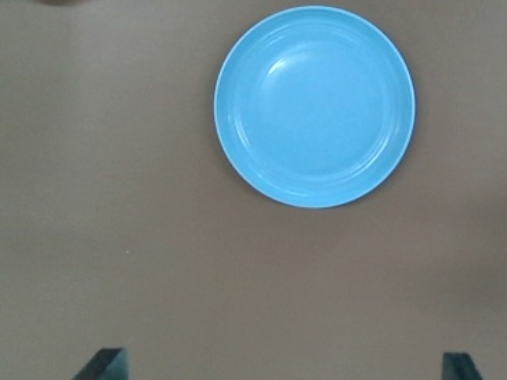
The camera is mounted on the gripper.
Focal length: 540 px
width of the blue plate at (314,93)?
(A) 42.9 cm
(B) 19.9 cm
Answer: B
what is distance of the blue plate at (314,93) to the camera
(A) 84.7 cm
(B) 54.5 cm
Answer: B
